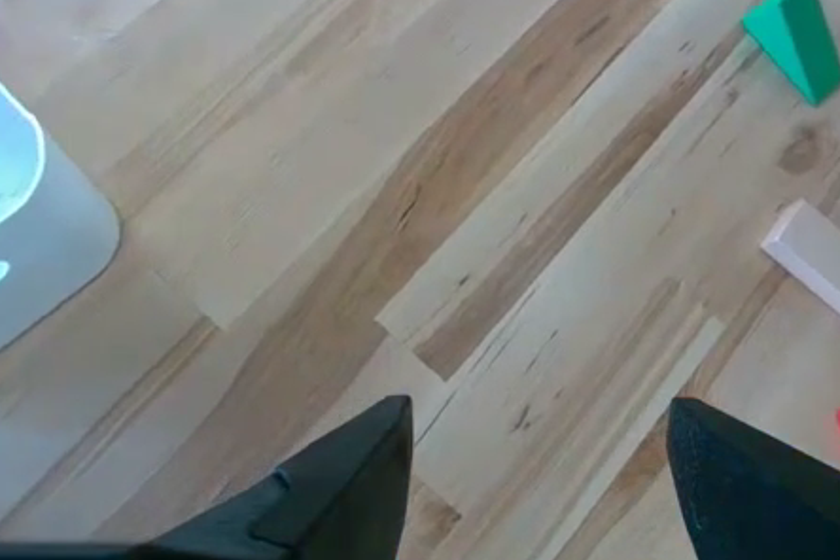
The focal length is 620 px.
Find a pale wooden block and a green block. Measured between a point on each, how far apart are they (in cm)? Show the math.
Pale wooden block: pixel (806, 243), depth ≈ 30.7 cm
Green block: pixel (786, 25), depth ≈ 32.2 cm
Offset in the image plane ≈ 11.8 cm
Depth offset = 32.2 − 30.7 = 1.5 cm
Distance = √(offset in the image plane² + depth offset²) = √(11.8² + 1.5²) = 11.9 cm
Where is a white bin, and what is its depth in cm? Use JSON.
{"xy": [25, 218], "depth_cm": 19.2}
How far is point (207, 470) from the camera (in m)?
0.257
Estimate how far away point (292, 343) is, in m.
0.271
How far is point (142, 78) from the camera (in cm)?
28.1
